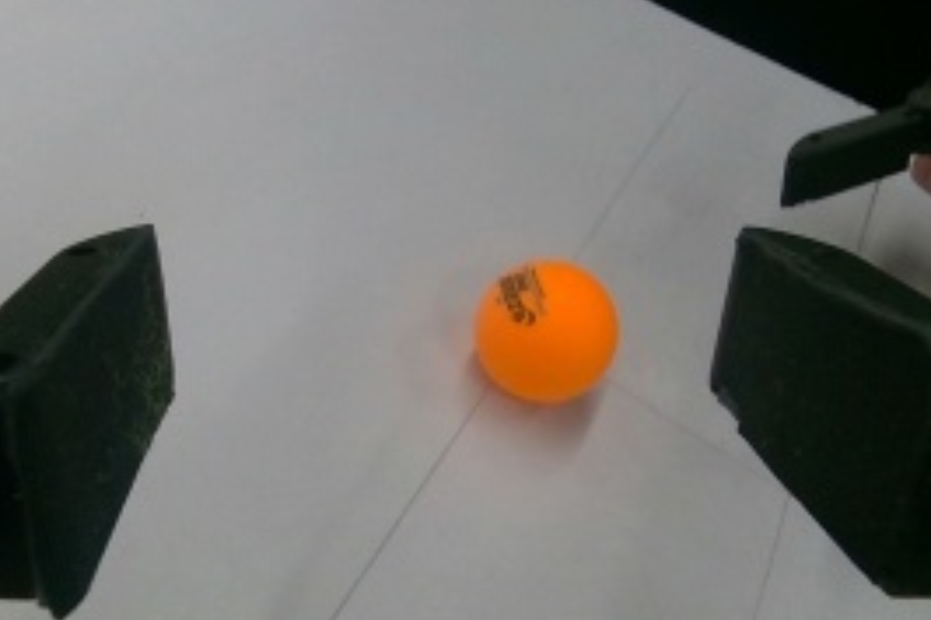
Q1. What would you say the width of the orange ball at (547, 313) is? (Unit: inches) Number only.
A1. 1.5

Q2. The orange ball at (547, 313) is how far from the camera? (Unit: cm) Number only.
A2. 19.9

